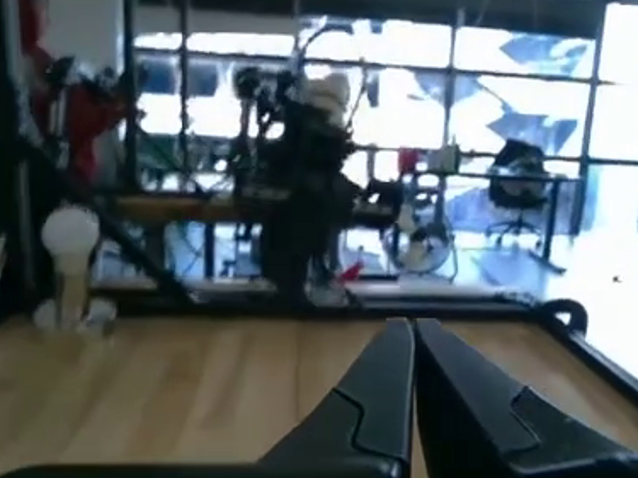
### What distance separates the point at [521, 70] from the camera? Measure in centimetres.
421.5 cm

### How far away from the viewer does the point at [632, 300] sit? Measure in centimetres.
365.6 cm

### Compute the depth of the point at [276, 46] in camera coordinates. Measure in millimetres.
3845 mm

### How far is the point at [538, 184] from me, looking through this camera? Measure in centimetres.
435.1 cm

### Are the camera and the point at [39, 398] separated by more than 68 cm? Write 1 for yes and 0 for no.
0

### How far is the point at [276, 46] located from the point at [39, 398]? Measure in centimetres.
361.0 cm

